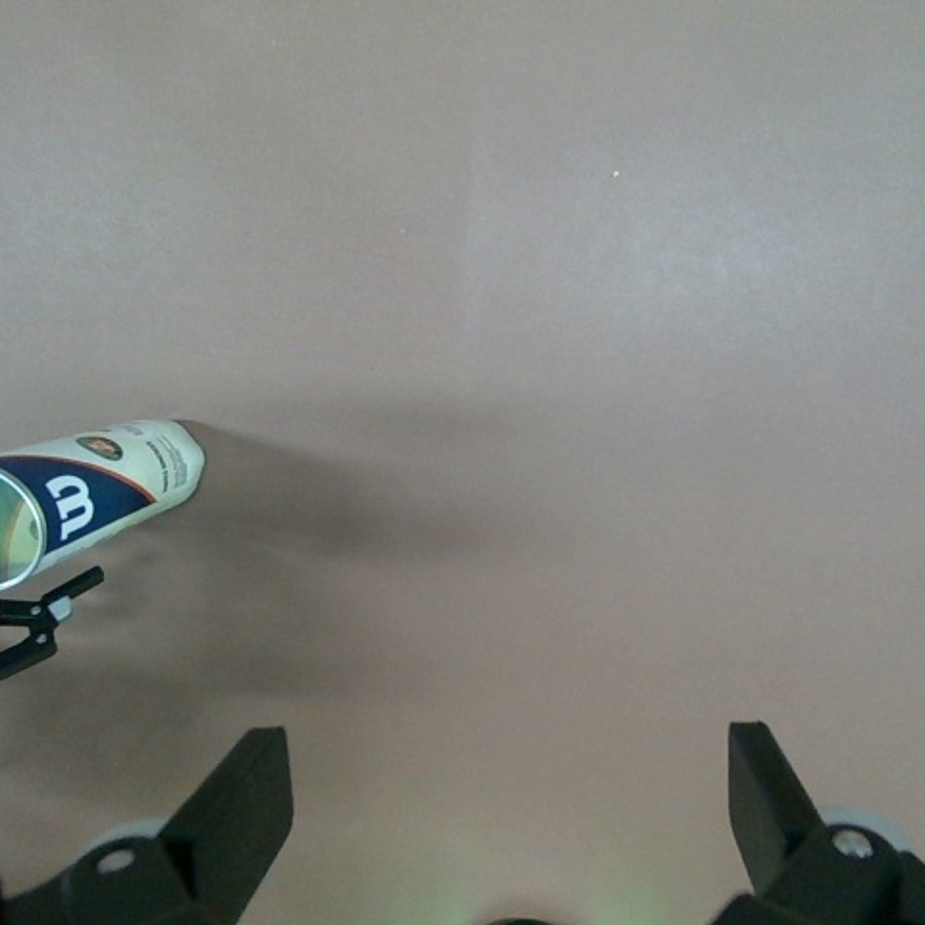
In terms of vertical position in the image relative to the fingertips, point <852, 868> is further down.
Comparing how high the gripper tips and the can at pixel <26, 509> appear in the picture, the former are lower.
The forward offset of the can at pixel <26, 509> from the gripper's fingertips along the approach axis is 279 mm.
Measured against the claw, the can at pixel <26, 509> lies left.
